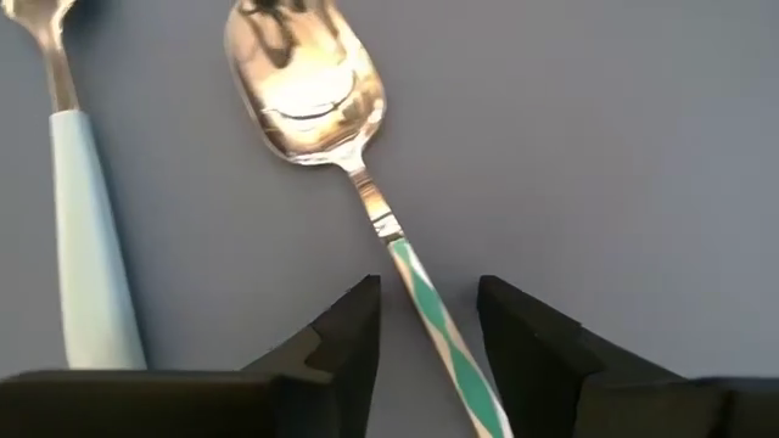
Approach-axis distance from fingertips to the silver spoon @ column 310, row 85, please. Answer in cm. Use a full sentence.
Along the gripper's pointing direction, the silver spoon @ column 310, row 85 lies ahead of the fingertips by 0.8 centimetres.
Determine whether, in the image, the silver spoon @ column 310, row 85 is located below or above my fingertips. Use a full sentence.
In the image, the silver spoon @ column 310, row 85 is above the fingertips.
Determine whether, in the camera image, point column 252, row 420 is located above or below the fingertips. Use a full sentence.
In the camera image, point column 252, row 420 is below the fingertips.
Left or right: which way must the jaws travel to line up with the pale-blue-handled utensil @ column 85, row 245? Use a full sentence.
To center on the pale-blue-handled utensil @ column 85, row 245, the arm must translate left.
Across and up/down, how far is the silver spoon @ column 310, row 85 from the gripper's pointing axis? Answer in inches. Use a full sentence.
The sideways and vertical offset from the gripper's axis to the silver spoon @ column 310, row 85 is 1.2 inches left and 2.1 inches up.
